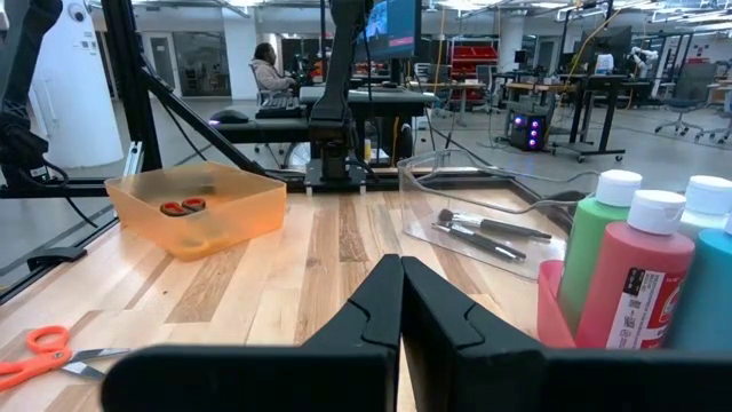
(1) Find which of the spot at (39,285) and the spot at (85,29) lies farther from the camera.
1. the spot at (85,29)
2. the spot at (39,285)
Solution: 1
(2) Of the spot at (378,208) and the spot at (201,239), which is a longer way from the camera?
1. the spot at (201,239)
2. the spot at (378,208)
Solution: 2
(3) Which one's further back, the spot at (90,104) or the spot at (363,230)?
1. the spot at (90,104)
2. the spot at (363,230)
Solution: 1
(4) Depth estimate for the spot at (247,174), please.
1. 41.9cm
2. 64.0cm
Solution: 2
